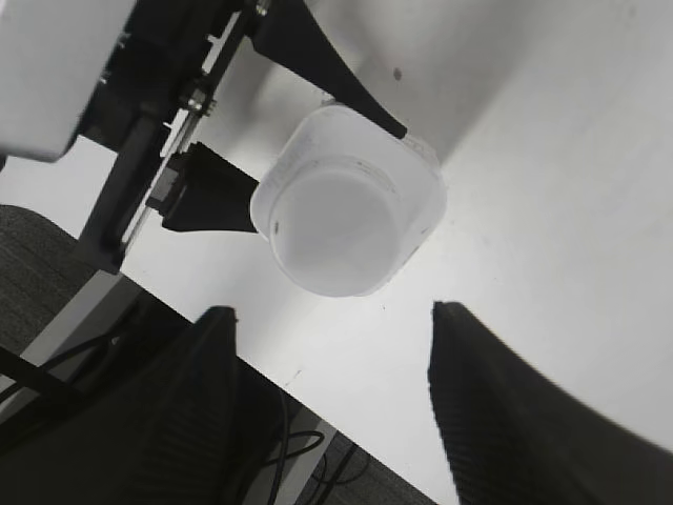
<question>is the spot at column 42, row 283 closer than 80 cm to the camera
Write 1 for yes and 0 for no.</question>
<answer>0</answer>
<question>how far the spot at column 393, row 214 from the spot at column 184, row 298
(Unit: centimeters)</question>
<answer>My estimate is 19.7 cm.</answer>
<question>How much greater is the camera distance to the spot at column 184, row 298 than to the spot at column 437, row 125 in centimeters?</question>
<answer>It's 5.1 cm deeper.</answer>
